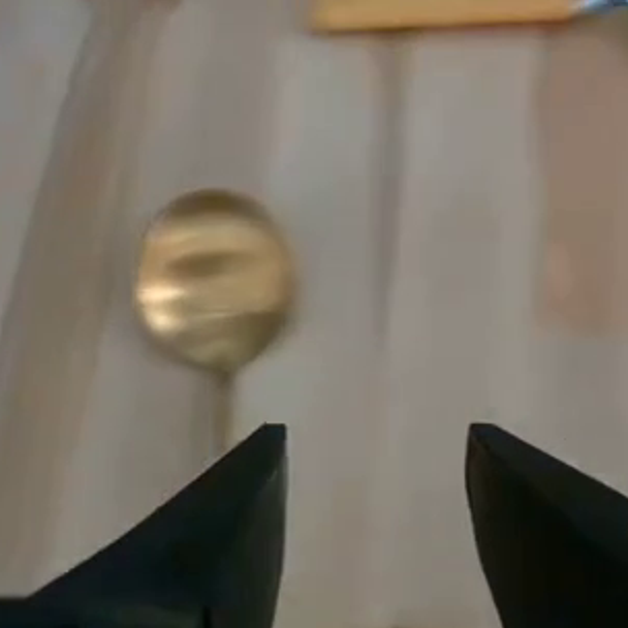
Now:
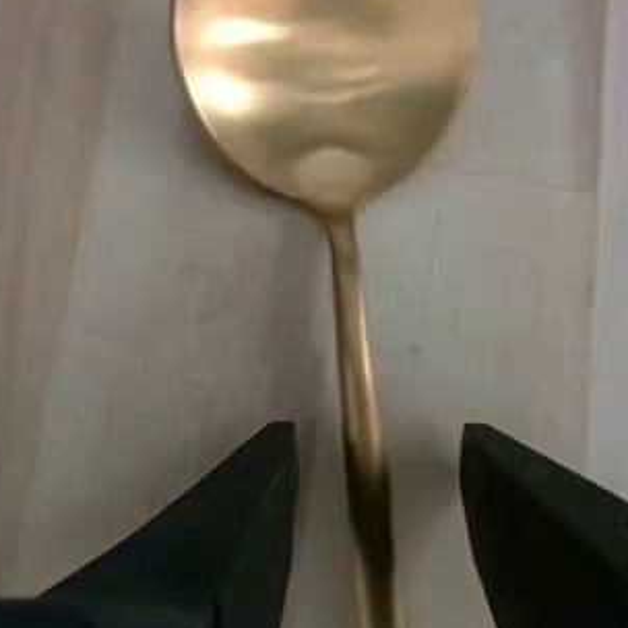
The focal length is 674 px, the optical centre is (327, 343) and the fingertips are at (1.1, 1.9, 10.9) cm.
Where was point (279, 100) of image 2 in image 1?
[192, 314]
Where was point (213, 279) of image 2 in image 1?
[158, 415]
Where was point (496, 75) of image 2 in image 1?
[328, 291]
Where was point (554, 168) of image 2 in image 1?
[359, 340]
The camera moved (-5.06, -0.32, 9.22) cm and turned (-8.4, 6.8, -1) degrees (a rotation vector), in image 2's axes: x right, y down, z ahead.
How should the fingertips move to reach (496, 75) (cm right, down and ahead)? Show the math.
Match in image 1: (328, 291)
Lens distortion: small
Corrected for the turn = (328, 291) rotated by (8.4, -6.8, 1) degrees = (248, 188)
Shift in x = 248 - 496 = -248 px
Pixels from centre = 248 - 327 = -79 px
Depth = (focal length × move right - pixels from centre × move ahead) / shift = (674 × (-5.06) - (-79) × 9.22) / (-248) = (-3410.44 - (-728.38)) / (-248) = -2682.06 / (-248) = 10.8 cm
Right of the camera = (x - centre x) × depth / focal length = (496 - 327) × 10.8 / 674 = 2.7 cm
Down from the camera = (y - centre y) × depth / focal length = (75 - 343) × 10.8 / 674 = -4.3 cm
From the fingertips = (right, down, depth) - fingertips = (2.7, -4.3, 10.8) - (1.1, 1.9, 10.9) = (1.6, -6.2, -0.1) cm
Would closing now pinch that exact spot? no
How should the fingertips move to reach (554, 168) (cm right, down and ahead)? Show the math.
Match in image 1: (359, 340)
Lens distortion: small
Corrected for the turn = (359, 340) rotated by (8.4, -6.8, 1) degrees = (280, 240)
Shift in x = 280 - 554 = -274 px
Pixels from centre = 280 - 327 = -47 px
Depth = (focal length × move right - pixels from centre × move ahead) / shift = (674 × (-5.06) - (-47) × 9.22) / (-274) = (-3410.44 - (-433.34)) / (-274) = -2977.1 / (-274) = 10.9 cm
Right of the camera = (x - centre x) × depth / focal length = (554 - 327) × 10.9 / 674 = 3.7 cm
Down from the camera = (y - centre y) × depth / focal length = (168 - 343) × 10.9 / 674 = -2.8 cm
From the fingertips = (right, down, depth) - fingertips = (3.7, -2.8, 10.9) - (1.1, 1.9, 10.9) = (2.6, -4.7, 0.0) cm
Would closing now pinch that exact spot? no
